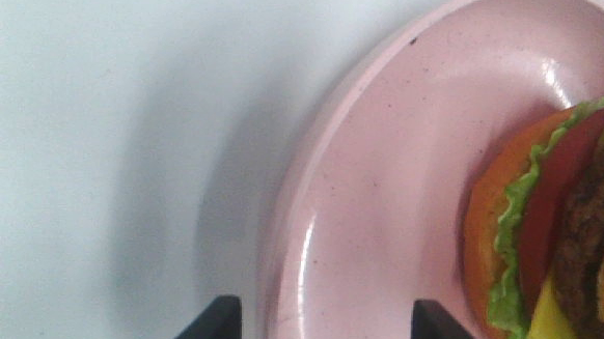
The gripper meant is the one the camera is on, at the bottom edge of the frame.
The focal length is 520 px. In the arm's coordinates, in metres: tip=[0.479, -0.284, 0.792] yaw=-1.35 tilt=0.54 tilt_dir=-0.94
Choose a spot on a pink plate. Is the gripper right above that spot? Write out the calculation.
Pink plate: at (353, 281)
Spot straight below the gripper: (281, 299)
Gap right in the picture ≈ 0.026 m
Gap up in the picture ≈ 0.000 m
Picture right, in the arm's axes = (cos(yaw), sin(yaw)) = (cos(-1.35), sin(-1.35)) = (0.219, -0.976)
Picture up, in the arm's axes = (-sin(yaw), cos(yaw)) = (0.976, 0.219)
Move = gap right × picture right + gap up × picture up = 0.026 × (0.219, -0.976) + 0.000 × (0.976, 0.219) = (0.006, -0.025) m
New position = tip + move = (0.479, -0.284) + (0.006, -0.025) = (0.485, -0.309) m
Length of the move = √(0.006² + (-0.025)²) = 0.026 m
Lined up (within 0.02 m)? 0.026 ≥ 0.02, so no
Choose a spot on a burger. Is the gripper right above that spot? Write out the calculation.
Burger: at (581, 252)
Spot straight below the gripper: (281, 299)
Gap right in the picture ≈ 0.082 m
Gap up in the picture ≈ 0.011 m
Picture right, in the arm's axes = (cos(yaw), sin(yaw)) = (cos(-1.35), sin(-1.35)) = (0.219, -0.976)
Picture up, in the arm's axes = (-sin(yaw), cos(yaw)) = (0.976, 0.219)
Move = gap right × picture right + gap up × picture up = 0.082 × (0.219, -0.976) + 0.011 × (0.976, 0.219) = (0.029, -0.078) m
New position = tip + move = (0.479, -0.284) + (0.029, -0.078) = (0.508, -0.362) m
Length of the move = √(0.029² + (-0.078)²) = 0.083 m
Lined up (within 0.02 m)? 0.083 ≥ 0.02, so no
